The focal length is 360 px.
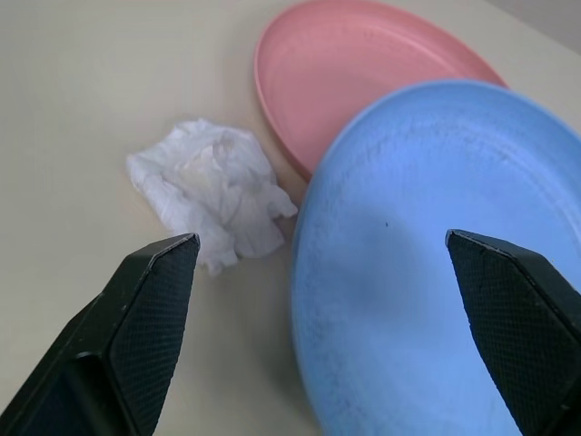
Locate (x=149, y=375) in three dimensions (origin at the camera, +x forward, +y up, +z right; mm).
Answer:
(69, -30, -27)

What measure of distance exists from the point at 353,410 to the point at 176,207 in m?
0.111

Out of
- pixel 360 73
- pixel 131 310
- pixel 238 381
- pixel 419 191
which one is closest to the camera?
pixel 131 310

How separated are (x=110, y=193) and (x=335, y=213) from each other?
10.6cm

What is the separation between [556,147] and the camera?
0.202m

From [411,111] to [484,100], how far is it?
0.159 feet

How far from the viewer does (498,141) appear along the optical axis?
20.1 centimetres

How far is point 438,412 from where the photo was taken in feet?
0.491

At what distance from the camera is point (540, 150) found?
203 mm

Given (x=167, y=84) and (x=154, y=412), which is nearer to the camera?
(x=154, y=412)

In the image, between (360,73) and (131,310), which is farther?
(360,73)

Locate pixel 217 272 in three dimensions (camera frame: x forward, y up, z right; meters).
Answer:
(0.162, -0.025, -0.031)

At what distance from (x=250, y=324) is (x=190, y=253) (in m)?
0.069

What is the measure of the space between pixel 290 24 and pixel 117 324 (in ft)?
0.752

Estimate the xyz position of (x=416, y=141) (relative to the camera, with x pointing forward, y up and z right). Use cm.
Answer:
(17.8, 3.8, 6.4)

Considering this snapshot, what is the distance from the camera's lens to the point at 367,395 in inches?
5.49

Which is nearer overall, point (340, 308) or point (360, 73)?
point (340, 308)

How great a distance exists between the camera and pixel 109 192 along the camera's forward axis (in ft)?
0.555

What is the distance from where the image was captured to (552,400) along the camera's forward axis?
62mm

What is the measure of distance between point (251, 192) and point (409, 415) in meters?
0.116

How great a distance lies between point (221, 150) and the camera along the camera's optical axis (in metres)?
0.180

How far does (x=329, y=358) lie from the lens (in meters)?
0.139

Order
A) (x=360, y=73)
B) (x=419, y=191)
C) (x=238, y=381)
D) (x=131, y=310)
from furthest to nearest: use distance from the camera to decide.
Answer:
(x=360, y=73) → (x=419, y=191) → (x=238, y=381) → (x=131, y=310)
